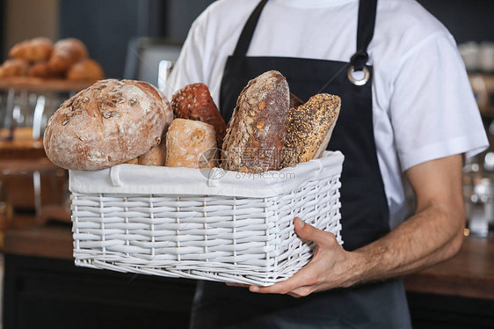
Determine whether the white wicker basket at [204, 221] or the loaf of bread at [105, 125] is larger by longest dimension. the white wicker basket
